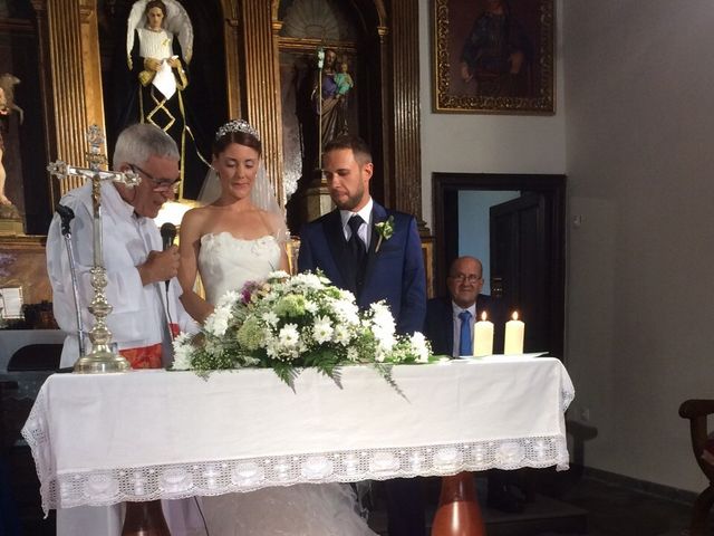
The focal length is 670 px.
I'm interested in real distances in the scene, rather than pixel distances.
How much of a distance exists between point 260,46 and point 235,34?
0.30 meters

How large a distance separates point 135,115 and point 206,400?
4100mm

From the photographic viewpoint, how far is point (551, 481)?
5.81 meters

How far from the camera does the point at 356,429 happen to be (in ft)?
7.59

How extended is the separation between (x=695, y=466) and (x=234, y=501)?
3.71m

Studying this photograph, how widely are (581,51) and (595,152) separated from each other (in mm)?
996

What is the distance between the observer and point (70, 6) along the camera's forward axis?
5.34 meters

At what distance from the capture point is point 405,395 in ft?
7.73

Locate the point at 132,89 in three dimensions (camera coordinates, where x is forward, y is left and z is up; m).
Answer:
(5.67, 1.91, 1.51)

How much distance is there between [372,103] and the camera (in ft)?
21.0

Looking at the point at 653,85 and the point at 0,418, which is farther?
the point at 653,85

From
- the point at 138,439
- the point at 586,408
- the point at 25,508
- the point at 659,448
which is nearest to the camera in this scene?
the point at 138,439

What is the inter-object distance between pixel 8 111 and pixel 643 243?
531cm

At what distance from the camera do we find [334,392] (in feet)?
7.54

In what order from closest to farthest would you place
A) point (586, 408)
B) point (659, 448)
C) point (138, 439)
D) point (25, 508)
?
point (138, 439), point (25, 508), point (659, 448), point (586, 408)

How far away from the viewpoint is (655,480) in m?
5.28

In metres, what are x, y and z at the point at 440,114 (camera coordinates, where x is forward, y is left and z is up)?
(6.33, -0.79, 1.46)

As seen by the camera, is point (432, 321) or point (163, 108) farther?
point (163, 108)

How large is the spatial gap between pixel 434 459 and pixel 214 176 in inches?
76.9

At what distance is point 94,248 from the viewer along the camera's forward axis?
2.42 meters

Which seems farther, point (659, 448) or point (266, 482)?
point (659, 448)

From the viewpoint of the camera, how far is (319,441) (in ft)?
7.47

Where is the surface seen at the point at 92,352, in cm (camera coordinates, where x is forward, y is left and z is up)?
(232, 92, -29)
